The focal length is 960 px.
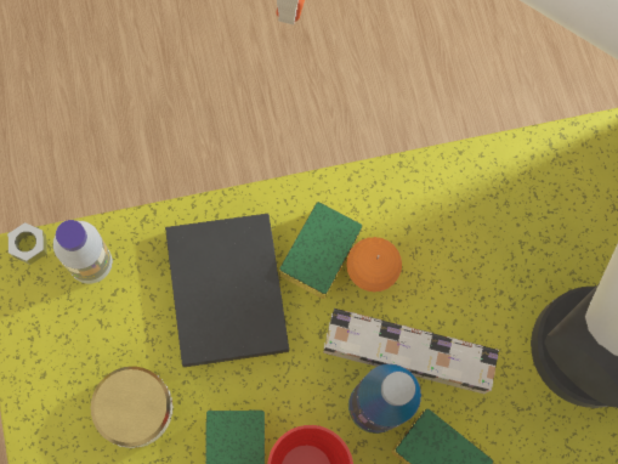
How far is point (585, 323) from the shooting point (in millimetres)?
971

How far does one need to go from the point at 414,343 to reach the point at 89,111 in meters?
1.15

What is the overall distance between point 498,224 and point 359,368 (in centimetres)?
23.7

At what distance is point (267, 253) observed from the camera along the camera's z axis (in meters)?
1.08

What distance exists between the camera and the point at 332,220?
108.5cm

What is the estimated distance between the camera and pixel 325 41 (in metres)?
2.05

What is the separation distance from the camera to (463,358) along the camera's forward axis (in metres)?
1.05

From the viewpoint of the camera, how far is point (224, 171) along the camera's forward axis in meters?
1.96

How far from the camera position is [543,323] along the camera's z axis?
3.500 ft

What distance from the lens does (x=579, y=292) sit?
107.7cm

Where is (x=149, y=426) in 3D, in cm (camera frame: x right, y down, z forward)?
(-16.8, 20.6, 101.3)

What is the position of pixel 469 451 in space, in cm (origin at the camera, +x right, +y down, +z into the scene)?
(16.9, 23.2, 102.2)

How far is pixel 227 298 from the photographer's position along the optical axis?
1067 mm

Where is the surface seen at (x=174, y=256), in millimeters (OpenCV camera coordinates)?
(-151, 28, 1076)

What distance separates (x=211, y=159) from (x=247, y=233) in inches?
35.37

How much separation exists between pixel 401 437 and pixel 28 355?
0.42 meters
